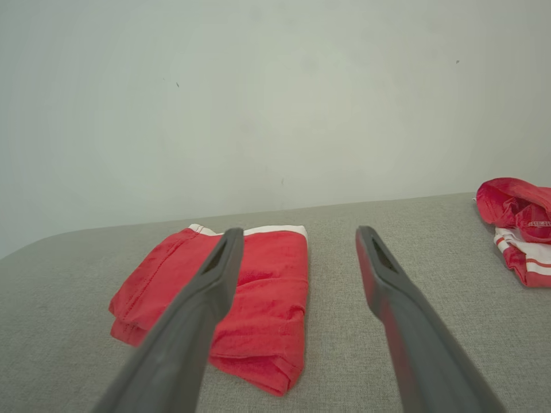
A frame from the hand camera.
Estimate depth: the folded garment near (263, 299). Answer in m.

Around 0.241 meters.

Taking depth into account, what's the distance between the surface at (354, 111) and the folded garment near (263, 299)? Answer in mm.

Around 474 millimeters.

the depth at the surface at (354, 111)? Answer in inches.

Around 22.9 inches.

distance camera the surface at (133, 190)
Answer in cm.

Around 78.1 centimeters.

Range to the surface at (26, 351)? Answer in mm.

Around 304 millimeters.

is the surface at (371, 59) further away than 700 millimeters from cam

No.

